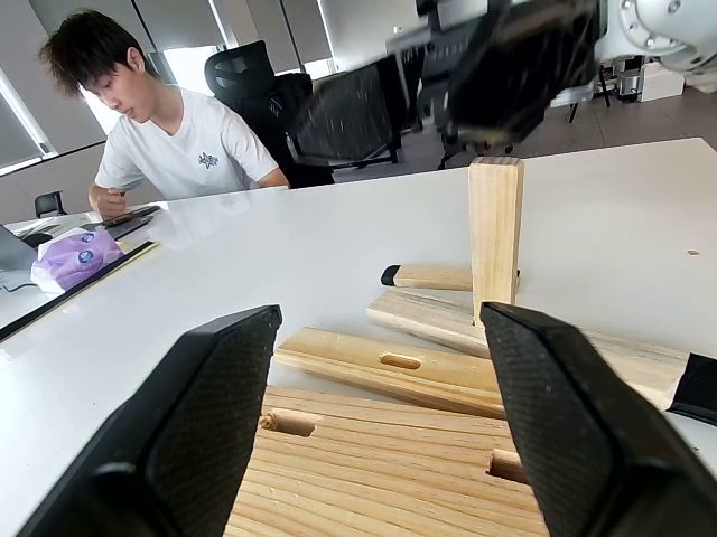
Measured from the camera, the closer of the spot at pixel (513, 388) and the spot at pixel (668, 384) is the spot at pixel (513, 388).
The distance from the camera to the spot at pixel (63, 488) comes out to 4.5 centimeters.
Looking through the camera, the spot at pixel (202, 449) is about 6.1 centimeters away.
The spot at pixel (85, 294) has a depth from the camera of 54.0 centimeters.
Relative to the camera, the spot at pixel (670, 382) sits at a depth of 19.5 centimeters.
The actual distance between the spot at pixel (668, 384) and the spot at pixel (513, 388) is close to 18.2 centimeters.
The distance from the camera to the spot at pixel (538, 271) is 31.6 centimeters.
